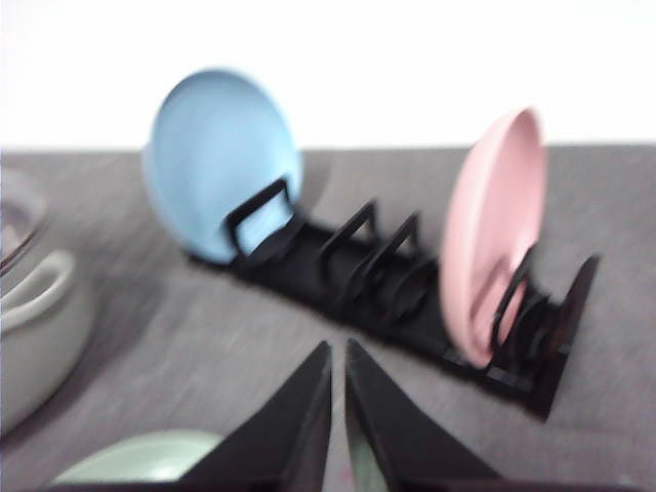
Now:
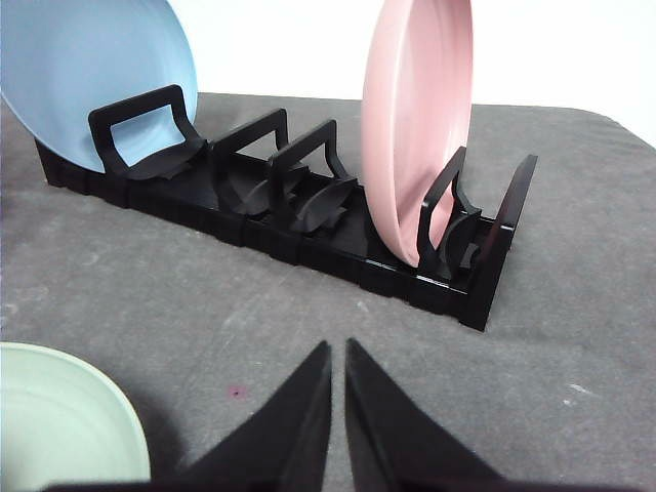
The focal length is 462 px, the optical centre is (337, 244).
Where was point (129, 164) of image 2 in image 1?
[250, 252]
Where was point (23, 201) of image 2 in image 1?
[172, 281]
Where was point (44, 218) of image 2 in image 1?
[191, 299]
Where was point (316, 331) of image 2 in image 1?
hidden
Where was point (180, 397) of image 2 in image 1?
hidden
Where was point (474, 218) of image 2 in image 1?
[541, 307]
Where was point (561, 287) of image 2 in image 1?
[620, 374]
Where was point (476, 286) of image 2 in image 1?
[539, 388]
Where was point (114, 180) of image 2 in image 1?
[237, 268]
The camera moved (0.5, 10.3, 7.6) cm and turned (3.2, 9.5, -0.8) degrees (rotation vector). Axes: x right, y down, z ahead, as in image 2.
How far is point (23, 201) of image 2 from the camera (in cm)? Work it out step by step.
Match in image 1: (172, 281)
Lens distortion: small
With the camera's turn undone = (172, 281) rotated by (-3.2, -9.5, 0.8) degrees = (77, 308)
Parallax in y = 308 - 201 = 107 px
Pixels from centre = 308 - 244 = 64 px
Depth = (focal length · move down - pixels from centre · move ahead) / parallax = (462 · 10.3 - 64 · 7.6) / 107 = (4758.6 - 486.4) / 107 = 4272.2 / 107 = 39.9 cm
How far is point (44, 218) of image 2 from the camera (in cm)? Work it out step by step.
Match in image 1: (191, 299)
Lens distortion: small
With the camera's turn undone = (191, 299) rotated by (-3.2, -9.5, 0.8) degrees = (98, 328)
Parallax in y = 328 - 218 = 110 px
Pixels from centre = 328 - 244 = 84 px
Depth = (focal length · move down - pixels from centre · move ahead) / parallax = (462 · 10.3 - 84 · 7.6) / 110 = (4758.6 - 638.4) / 110 = 4120.2 / 110 = 37.5 cm
